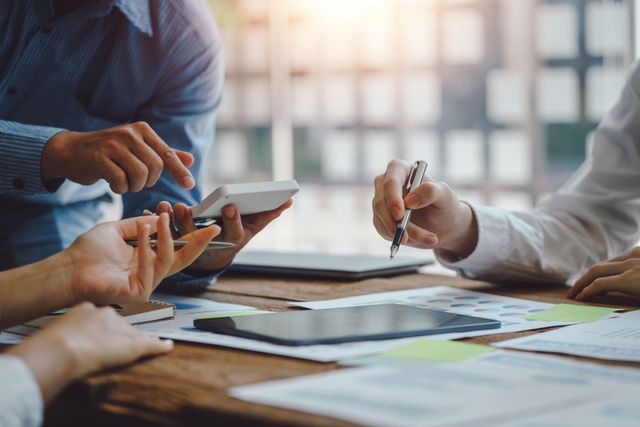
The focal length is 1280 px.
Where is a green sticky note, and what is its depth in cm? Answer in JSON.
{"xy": [438, 350], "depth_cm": 110.3}
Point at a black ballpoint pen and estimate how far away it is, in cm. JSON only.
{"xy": [407, 212], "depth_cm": 141.0}
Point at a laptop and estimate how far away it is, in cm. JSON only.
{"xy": [323, 265], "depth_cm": 163.2}
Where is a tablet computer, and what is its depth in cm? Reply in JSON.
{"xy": [343, 325], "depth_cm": 119.2}
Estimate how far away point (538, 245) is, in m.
1.52
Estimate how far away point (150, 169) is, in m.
1.38
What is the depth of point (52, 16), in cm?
165.6
